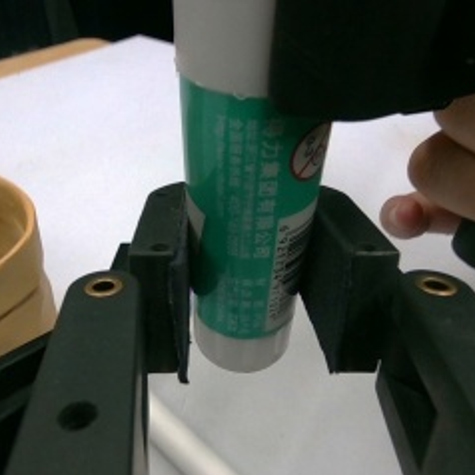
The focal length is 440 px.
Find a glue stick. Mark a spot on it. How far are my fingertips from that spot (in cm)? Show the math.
Where the fingertips would meet: pixel (232, 221), depth ≈ 10.8 cm
Glue stick: pixel (252, 146), depth ≈ 7.4 cm
Forward = object depth − fingertip depth = 7.4 − 10.8 = -3.4 cm
Right of the fingertips ≈ 0.2 cm
Down from the fingertips ≈ -1.1 cm
Total distance = √(forward² + right² + down²) = √((-3.4)² + 0.2² + (-1.1)²) = 3.6 cm
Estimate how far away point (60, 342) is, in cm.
6.2
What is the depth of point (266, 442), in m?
0.168
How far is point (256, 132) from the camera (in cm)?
7.2
